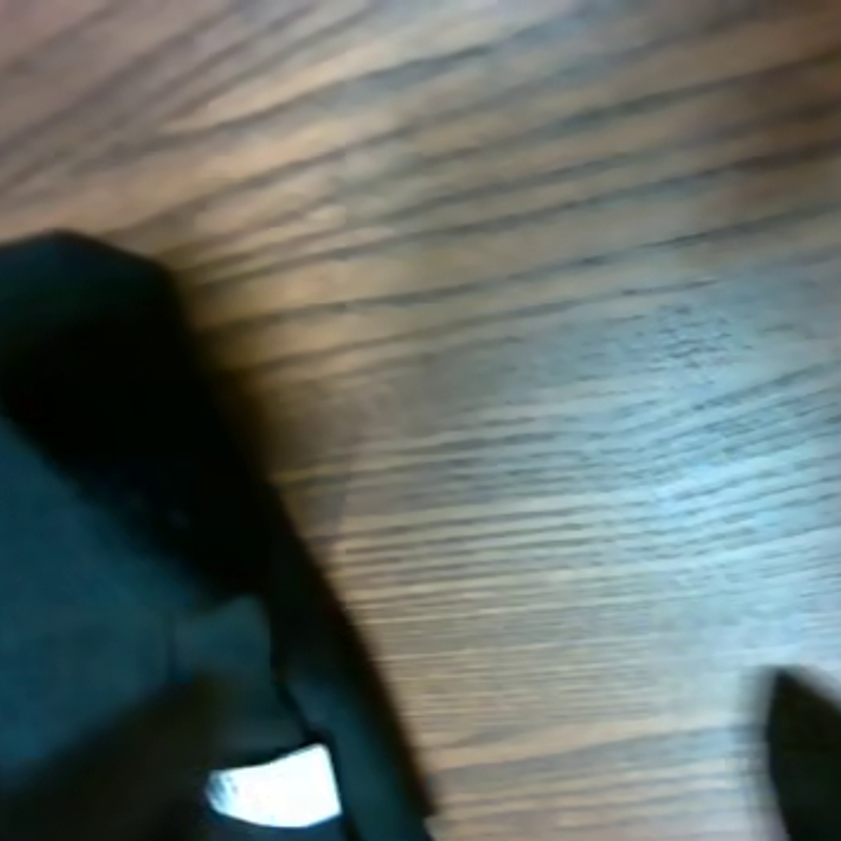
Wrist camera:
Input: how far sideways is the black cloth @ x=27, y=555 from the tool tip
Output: 9.2 cm to the left.
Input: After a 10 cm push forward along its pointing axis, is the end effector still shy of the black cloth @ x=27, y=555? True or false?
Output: False.
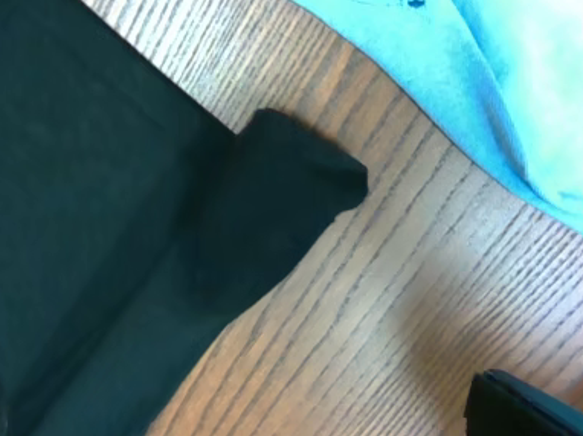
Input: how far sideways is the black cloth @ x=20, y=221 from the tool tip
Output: 10.3 cm to the left.
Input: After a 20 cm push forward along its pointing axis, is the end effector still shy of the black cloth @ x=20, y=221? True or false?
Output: False.
